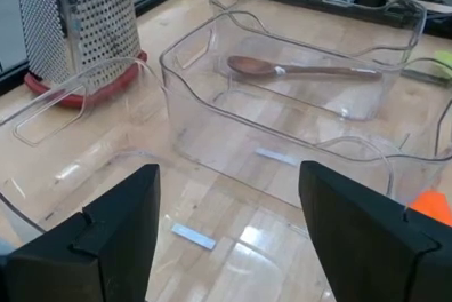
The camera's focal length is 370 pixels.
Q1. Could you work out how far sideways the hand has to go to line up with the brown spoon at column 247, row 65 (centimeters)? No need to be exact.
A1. right: 7 cm

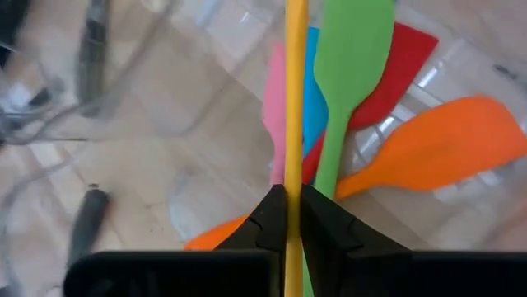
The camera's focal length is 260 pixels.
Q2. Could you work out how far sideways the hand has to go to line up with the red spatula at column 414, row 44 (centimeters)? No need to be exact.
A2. right: 7 cm

